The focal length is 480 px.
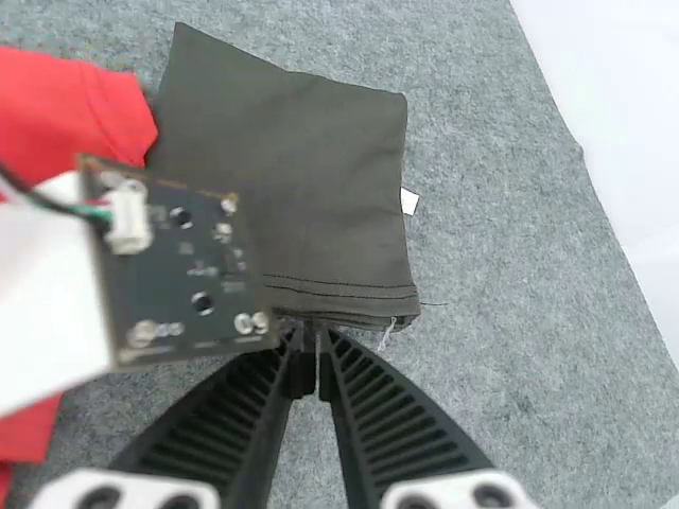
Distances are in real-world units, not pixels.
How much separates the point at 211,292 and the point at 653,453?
0.40 metres

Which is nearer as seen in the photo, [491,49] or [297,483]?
[297,483]

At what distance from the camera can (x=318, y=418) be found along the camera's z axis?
0.25 meters

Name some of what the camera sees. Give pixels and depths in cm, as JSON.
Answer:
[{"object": "dark shirt", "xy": [298, 191], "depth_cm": 26.4}]

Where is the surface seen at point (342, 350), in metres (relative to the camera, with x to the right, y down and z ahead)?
(-0.002, 0.025, 0.123)

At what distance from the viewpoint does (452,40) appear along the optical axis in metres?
0.43

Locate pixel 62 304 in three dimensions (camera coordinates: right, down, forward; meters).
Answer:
(-0.049, 0.008, 0.081)

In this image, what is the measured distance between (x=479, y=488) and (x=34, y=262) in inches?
3.19

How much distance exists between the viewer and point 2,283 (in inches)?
3.17

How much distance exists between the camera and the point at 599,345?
384 millimetres

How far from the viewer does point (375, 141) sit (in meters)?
0.30

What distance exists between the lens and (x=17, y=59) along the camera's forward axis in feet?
0.68

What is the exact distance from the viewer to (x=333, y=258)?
0.26m

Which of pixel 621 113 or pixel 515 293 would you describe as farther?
pixel 621 113

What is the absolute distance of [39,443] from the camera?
0.17 meters

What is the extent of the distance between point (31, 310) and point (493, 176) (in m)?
0.36

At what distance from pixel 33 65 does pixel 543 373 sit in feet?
1.15

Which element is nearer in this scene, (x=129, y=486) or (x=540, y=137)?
(x=129, y=486)
